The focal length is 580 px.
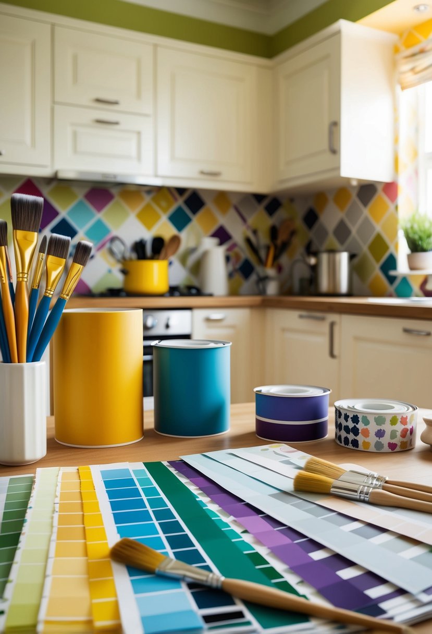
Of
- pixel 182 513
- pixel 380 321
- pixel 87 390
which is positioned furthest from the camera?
pixel 380 321

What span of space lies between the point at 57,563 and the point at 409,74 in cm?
323

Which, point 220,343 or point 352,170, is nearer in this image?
point 220,343

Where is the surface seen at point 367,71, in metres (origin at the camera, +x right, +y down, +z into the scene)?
(0.80, -1.29, 3.07)

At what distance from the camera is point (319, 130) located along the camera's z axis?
10.3 feet

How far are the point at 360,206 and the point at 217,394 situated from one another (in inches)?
111

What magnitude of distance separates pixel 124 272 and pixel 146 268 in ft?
0.46

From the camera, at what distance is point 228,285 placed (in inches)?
149

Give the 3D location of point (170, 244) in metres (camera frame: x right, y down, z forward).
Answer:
(-0.27, -0.44, 3.52)

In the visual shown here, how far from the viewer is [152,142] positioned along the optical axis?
127 inches

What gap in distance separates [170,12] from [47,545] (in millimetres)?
3506

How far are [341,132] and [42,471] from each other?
107 inches

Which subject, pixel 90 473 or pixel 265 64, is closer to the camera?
pixel 90 473

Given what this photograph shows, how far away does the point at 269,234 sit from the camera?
3.90 m

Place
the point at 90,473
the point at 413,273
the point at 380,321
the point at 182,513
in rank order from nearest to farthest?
1. the point at 182,513
2. the point at 90,473
3. the point at 380,321
4. the point at 413,273

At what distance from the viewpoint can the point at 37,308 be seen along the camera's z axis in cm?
71

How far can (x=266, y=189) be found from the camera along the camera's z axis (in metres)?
3.59

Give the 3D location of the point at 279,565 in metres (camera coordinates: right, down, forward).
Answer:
(0.05, 0.19, 0.44)

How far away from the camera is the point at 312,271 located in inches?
145

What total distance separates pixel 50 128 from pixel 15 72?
12.0 inches

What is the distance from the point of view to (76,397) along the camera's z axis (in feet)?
2.59

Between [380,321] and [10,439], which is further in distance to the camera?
[380,321]

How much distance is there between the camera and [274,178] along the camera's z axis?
3.59 m
